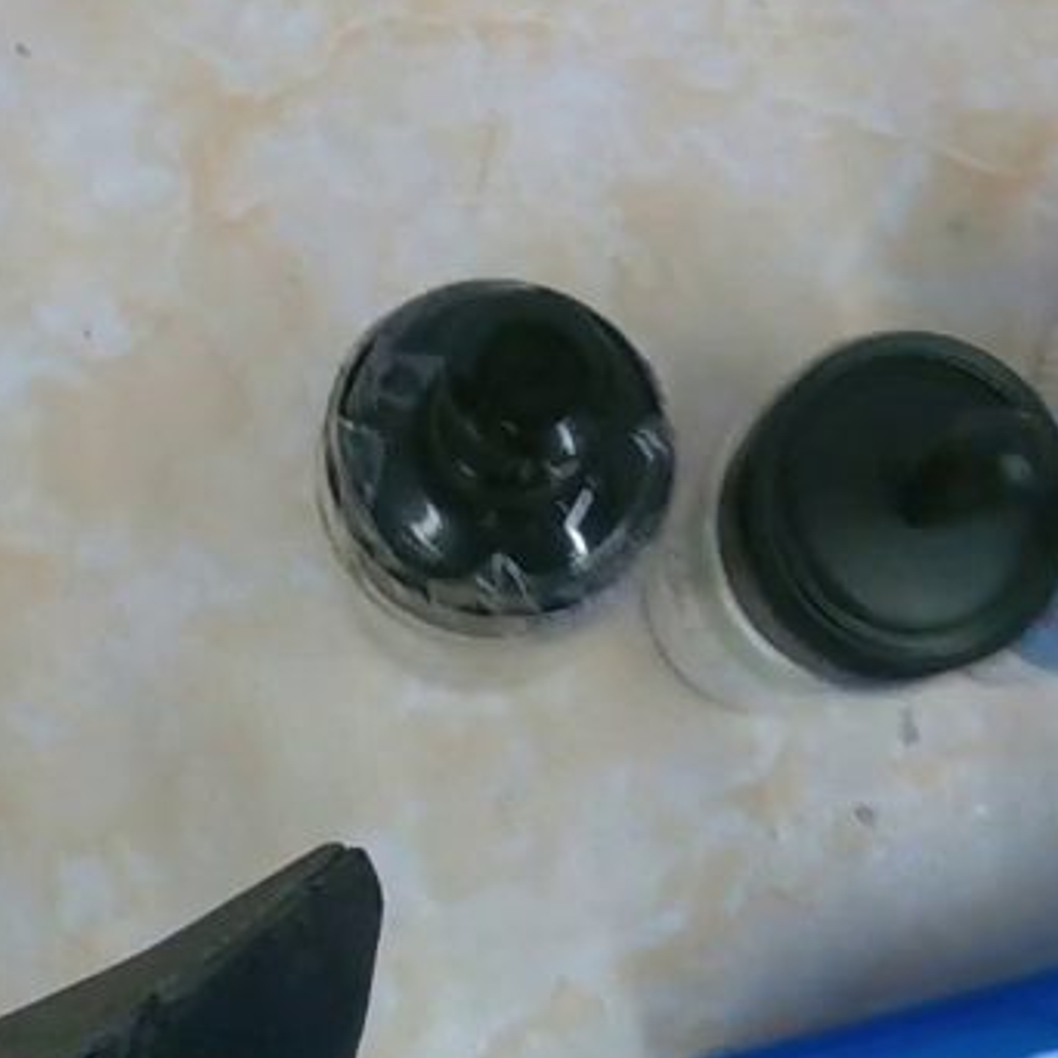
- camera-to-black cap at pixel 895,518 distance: 23.1cm
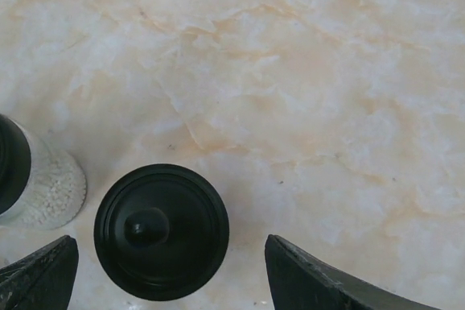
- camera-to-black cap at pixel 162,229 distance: 11.8cm
